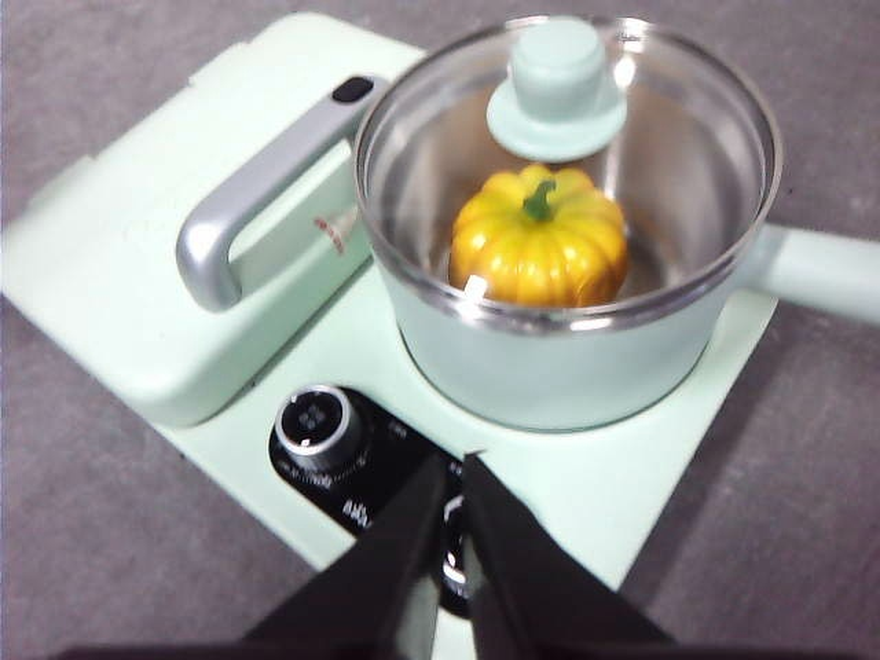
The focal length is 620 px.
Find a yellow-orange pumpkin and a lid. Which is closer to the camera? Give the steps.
Yellow-orange pumpkin: at (539, 238), depth ≈ 26.4 cm
Lid: at (557, 103), depth ≈ 20.5 cm
Depths: 20.5 < 26.4
Answer: lid
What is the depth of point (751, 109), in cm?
23.1
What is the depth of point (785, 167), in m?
0.41
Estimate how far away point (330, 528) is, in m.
0.26
